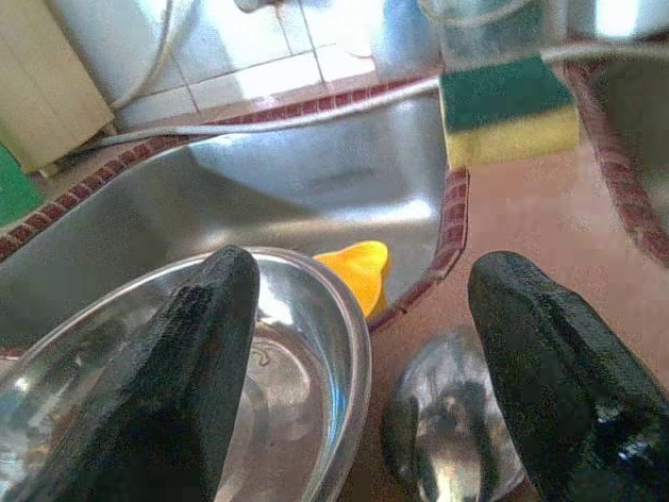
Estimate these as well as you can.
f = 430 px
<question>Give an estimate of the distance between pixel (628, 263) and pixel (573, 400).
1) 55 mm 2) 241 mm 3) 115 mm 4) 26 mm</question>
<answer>3</answer>
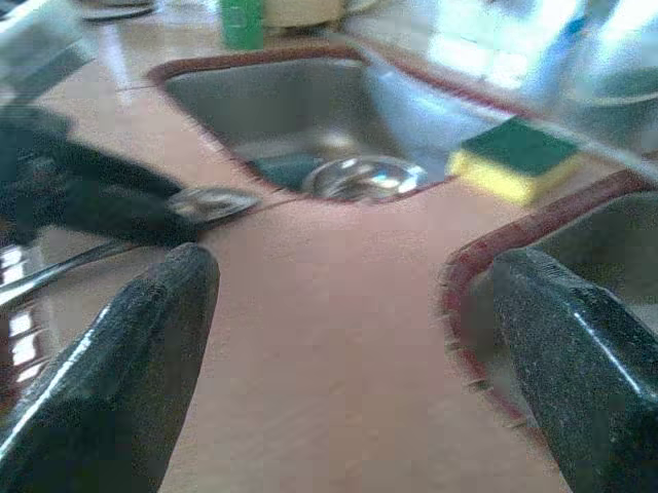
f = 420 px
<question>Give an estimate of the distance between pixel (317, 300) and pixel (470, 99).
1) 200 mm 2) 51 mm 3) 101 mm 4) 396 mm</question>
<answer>4</answer>
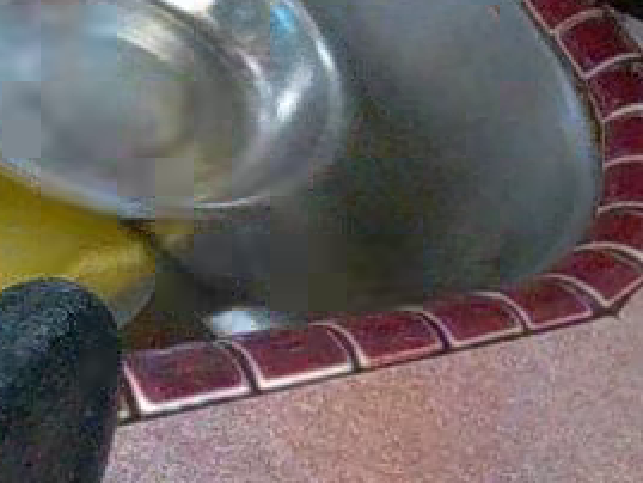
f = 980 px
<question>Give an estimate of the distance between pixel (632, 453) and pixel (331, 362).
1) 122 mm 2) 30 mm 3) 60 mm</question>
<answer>3</answer>
